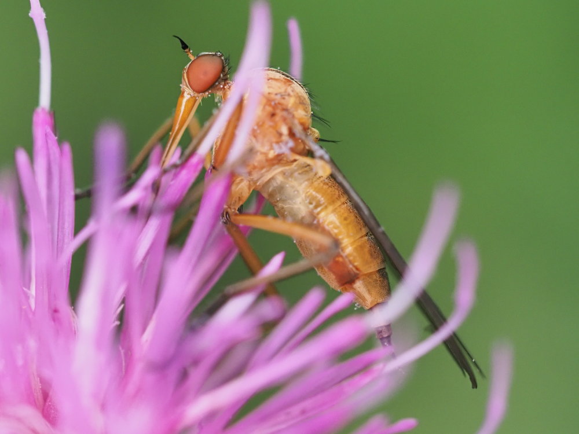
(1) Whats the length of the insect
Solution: 1.2cm.
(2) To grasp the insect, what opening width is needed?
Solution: 0.3cm.
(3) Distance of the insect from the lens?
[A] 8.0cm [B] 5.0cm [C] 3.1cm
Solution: C
